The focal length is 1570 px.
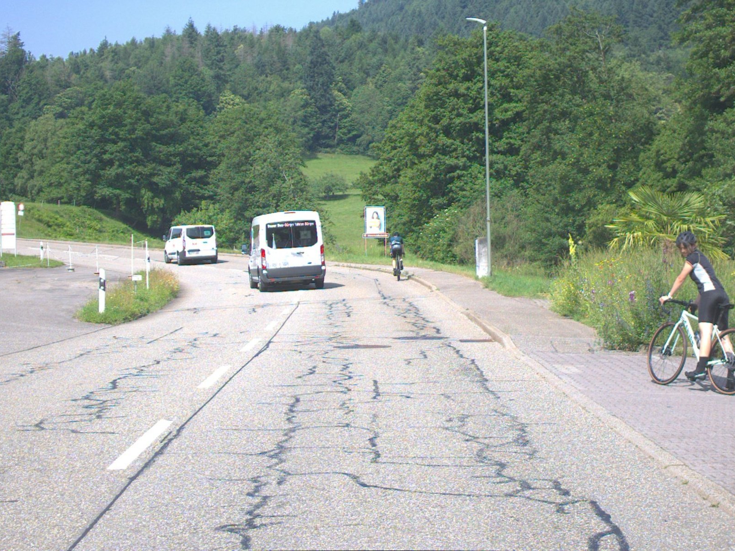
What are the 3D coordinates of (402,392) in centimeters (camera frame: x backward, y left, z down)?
(-1543, -35, 114)

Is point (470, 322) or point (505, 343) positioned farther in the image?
point (470, 322)

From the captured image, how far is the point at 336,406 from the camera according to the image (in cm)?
1421

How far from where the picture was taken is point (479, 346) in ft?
70.8

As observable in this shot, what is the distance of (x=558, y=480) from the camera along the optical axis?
10040 mm

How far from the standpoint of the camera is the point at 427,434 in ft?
40.5

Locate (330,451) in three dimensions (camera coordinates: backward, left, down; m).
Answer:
(-11.30, 0.27, 1.25)

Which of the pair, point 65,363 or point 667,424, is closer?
point 667,424

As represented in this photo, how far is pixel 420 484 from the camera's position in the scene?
986 cm

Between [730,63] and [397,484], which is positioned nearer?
[397,484]

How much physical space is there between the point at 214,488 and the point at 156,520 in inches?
39.9

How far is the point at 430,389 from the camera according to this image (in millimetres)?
15761

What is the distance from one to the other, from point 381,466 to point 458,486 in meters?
1.02

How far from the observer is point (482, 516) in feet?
29.0

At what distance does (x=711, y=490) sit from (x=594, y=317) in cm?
1734

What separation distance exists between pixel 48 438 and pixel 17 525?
3.78 metres

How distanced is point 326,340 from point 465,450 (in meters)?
11.6

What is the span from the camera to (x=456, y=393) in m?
15.4

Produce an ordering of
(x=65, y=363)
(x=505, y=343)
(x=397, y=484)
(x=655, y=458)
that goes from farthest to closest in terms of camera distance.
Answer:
1. (x=505, y=343)
2. (x=65, y=363)
3. (x=655, y=458)
4. (x=397, y=484)

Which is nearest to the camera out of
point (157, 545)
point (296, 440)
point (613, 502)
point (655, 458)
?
point (157, 545)

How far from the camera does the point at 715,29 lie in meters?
79.5

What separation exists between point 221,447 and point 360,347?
9.93 meters

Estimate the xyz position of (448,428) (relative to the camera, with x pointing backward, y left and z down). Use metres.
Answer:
(-12.66, -0.65, 1.22)
